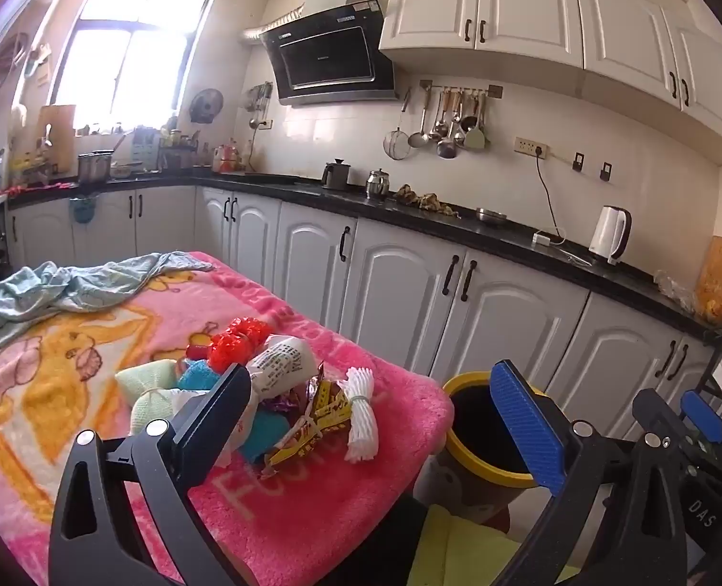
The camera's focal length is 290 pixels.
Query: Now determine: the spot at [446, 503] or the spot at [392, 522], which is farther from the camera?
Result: spot at [446, 503]
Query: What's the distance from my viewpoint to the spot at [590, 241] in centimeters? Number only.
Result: 99.7
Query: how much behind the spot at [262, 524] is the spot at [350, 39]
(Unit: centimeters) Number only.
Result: 92.1
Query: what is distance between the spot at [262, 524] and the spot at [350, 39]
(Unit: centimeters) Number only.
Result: 177.0
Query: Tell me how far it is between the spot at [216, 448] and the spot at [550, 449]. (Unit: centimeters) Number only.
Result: 10.3
